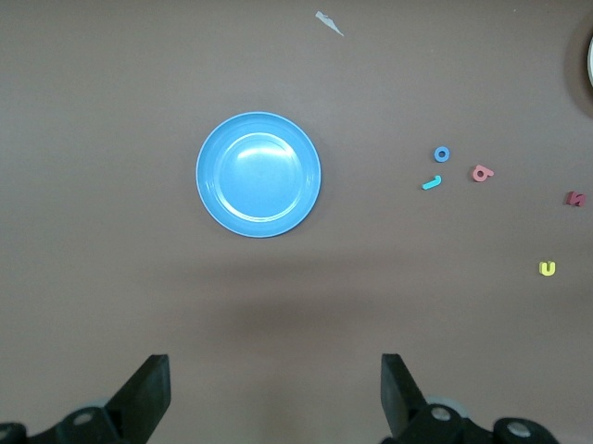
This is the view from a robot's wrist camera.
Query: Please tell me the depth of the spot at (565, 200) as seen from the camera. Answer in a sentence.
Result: The spot at (565, 200) has a depth from the camera of 0.61 m.
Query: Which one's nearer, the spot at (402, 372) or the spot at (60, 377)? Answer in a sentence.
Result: Between the spot at (402, 372) and the spot at (60, 377), the one more in the foreground is the spot at (402, 372).
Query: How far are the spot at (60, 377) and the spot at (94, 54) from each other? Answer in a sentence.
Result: The real-world distance between the spot at (60, 377) and the spot at (94, 54) is approximately 0.56 m.
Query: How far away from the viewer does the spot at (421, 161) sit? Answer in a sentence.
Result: The camera is separated from the spot at (421, 161) by 0.60 m.
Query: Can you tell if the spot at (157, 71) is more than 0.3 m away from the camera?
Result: yes
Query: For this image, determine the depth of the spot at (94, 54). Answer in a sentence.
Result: Looking through the camera, the spot at (94, 54) is about 0.56 m away.
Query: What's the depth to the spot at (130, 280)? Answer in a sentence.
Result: The spot at (130, 280) has a depth from the camera of 0.62 m.
